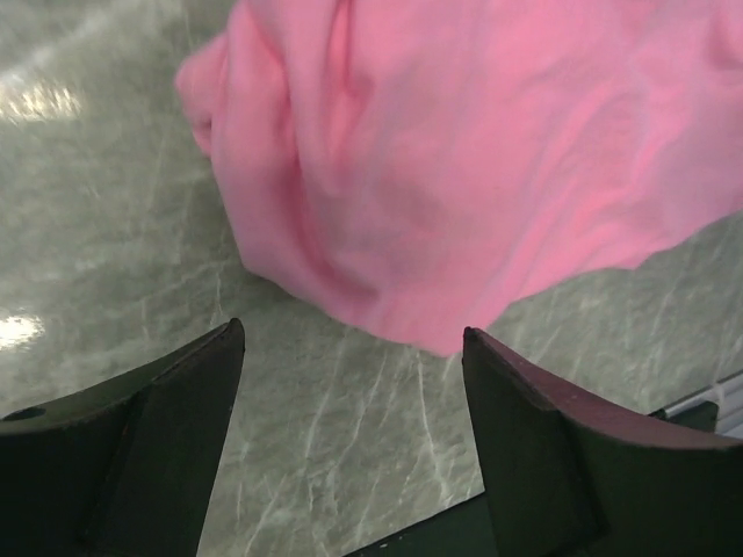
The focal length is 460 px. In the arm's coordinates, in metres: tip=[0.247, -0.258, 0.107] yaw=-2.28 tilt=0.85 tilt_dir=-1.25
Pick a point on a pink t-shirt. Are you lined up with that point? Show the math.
Pink t-shirt: at (426, 161)
Going straight down, the gripper lands at: (268, 287)
Error right in the image ≈ 0.060 m
Error up in the image ≈ 0.061 m
Image right, in the arm's axes = (cos(yaw), sin(yaw)) = (cos(-2.28), sin(-2.28)) = (-0.651, -0.759)
Image up, in the arm's axes = (-sin(yaw), cos(yaw)) = (0.759, -0.651)
Move = error right × image right + error up × image up = 0.060 × (-0.651, -0.759) + 0.061 × (0.759, -0.651) = (0.007, -0.085) m
Goal = tip + move = (0.247, -0.258) + (0.007, -0.085) = (0.254, -0.343) m
Distance to move = √(0.007² + (-0.085)²) = 0.085 m
Lined up (within 0.02 m)? 0.085 ≥ 0.02, so no
